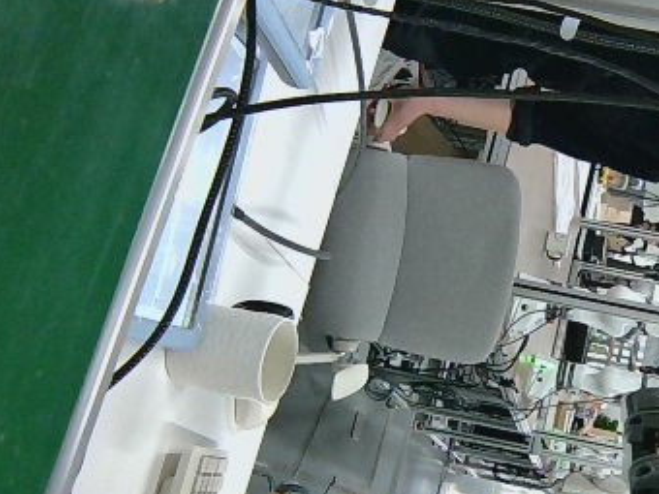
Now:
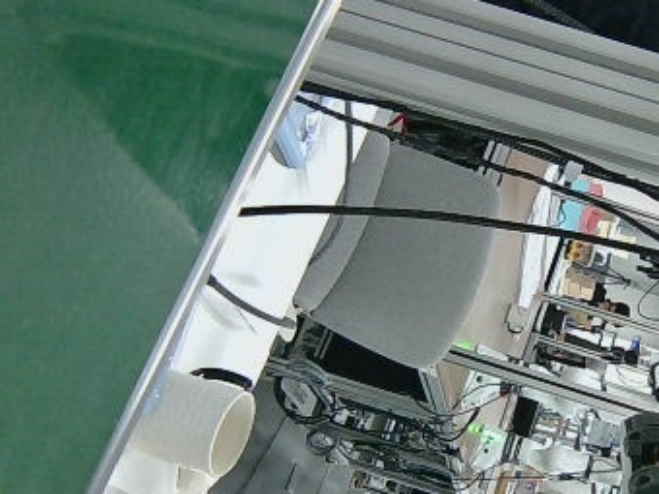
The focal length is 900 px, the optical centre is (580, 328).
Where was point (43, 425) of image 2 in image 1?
[36, 264]
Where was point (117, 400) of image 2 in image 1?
[113, 250]
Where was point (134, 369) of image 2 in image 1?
[127, 220]
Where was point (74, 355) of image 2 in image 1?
[57, 194]
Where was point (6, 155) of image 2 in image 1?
out of view
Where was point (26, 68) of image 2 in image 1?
out of view
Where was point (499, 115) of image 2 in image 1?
out of view
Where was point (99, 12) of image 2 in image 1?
out of view
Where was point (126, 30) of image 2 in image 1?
out of view
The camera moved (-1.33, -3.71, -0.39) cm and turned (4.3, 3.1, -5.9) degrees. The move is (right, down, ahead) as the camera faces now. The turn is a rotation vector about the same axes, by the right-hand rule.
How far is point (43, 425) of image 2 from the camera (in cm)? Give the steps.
In image 1: (36, 264)
Lens distortion: small
Without the rotation = (36, 264) rotated by (-4.3, -3.1, 5.9) degrees = (-23, 271)
Shift in y = 271 - 425 = -154 px
Pixels from centre = 271 - 328 = -57 px
Depth = (focal length * move down - pixels from centre * move ahead) / shift = (900 * (-3.71) - (-57) * (-0.39)) / (-154) = (-3339 - 22.23) / (-154) = -3361.23 / (-154) = 21.8 cm
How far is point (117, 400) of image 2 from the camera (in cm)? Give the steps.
In image 1: (113, 250)
Lens distortion: small
Without the rotation = (113, 250) rotated by (-4.3, -3.1, 5.9) degrees = (60, 265)
Shift in y = 265 - 400 = -135 px
Pixels from centre = 265 - 328 = -63 px
Depth = (focal length * move down - pixels from centre * move ahead) / shift = (900 * (-3.71) - (-63) * (-0.39)) / (-135) = (-3339 - 24.57) / (-135) = -3363.57 / (-135) = 24.9 cm
